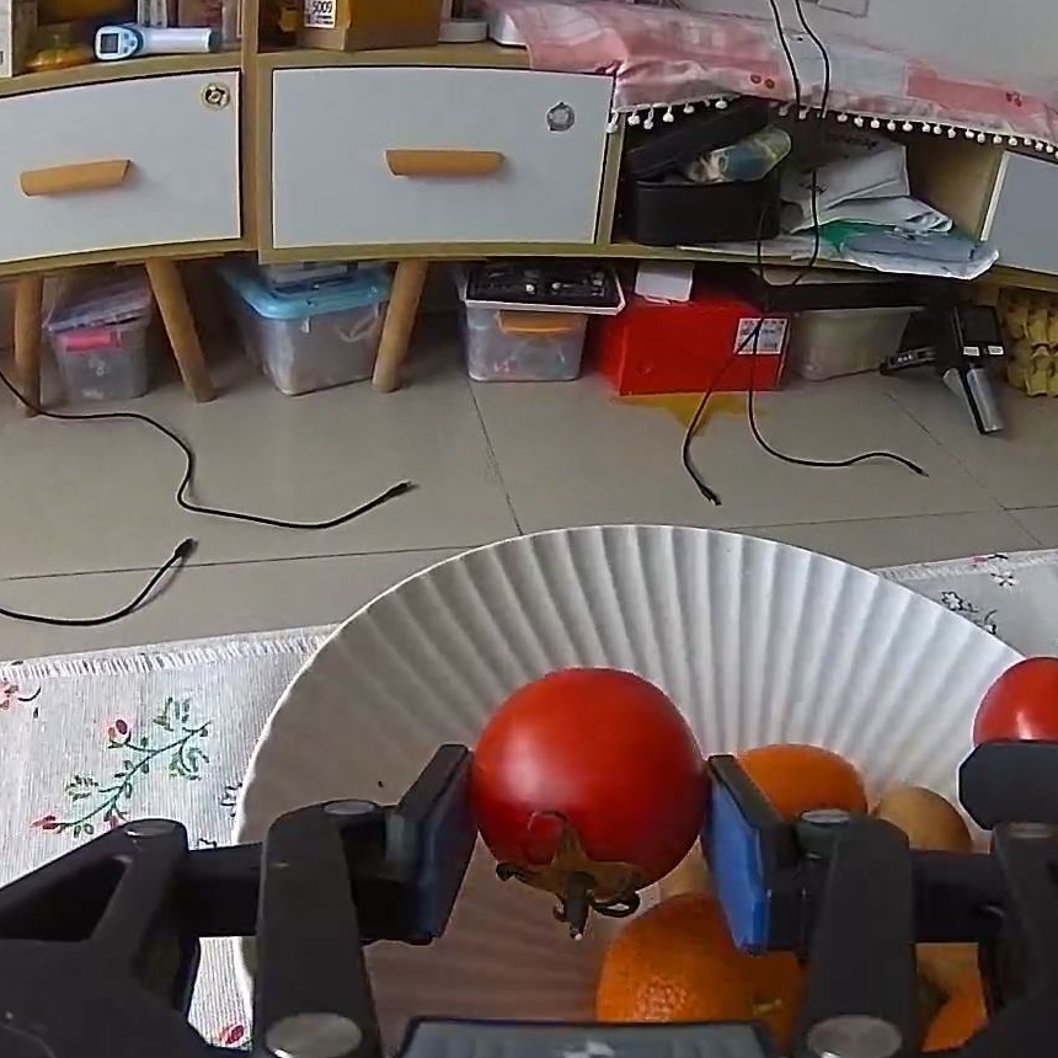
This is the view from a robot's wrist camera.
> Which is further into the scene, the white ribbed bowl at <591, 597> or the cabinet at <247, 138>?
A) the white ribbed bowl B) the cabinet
B
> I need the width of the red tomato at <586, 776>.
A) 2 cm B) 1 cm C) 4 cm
C
